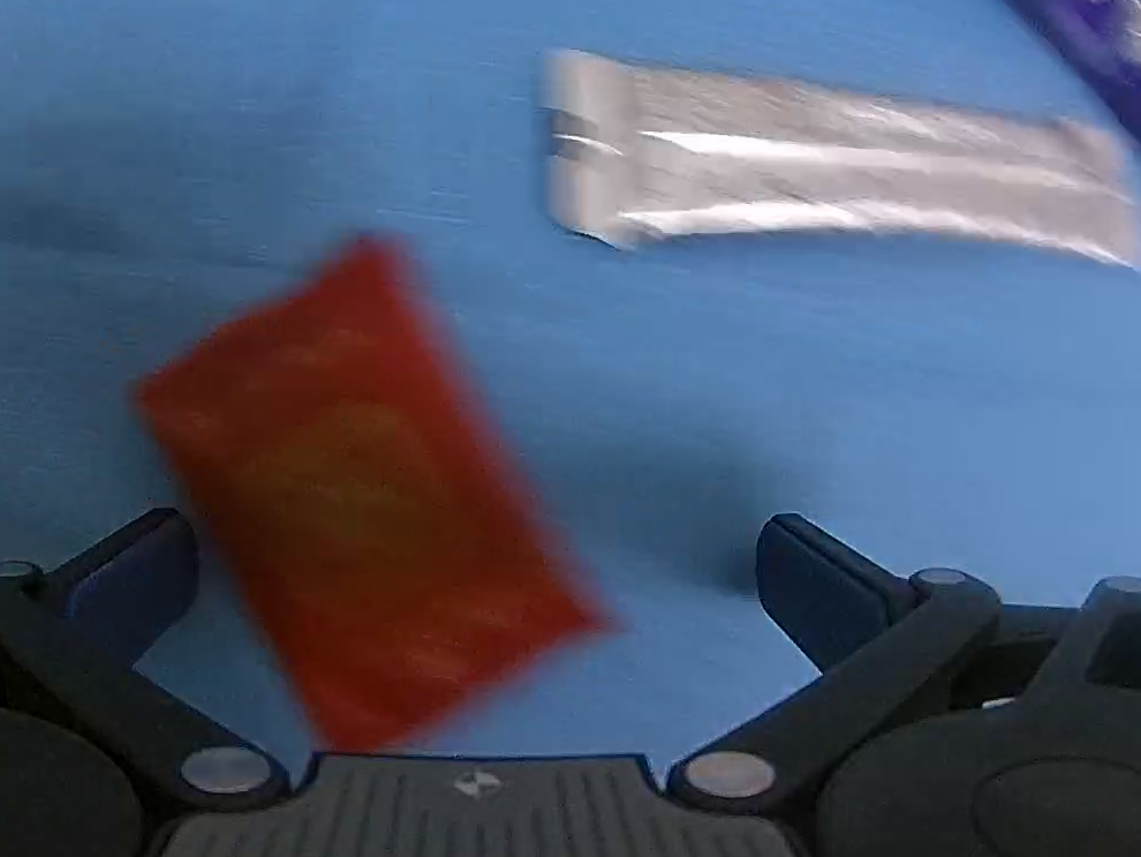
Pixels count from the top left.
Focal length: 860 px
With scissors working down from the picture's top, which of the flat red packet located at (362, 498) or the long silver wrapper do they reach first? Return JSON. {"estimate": "the long silver wrapper"}
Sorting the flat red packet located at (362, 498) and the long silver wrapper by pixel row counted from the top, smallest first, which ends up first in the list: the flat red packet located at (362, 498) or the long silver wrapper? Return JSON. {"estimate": "the long silver wrapper"}
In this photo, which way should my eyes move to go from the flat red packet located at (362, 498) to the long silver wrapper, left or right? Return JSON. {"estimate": "right"}
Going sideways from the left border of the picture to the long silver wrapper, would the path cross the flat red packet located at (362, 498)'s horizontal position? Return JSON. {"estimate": "yes"}
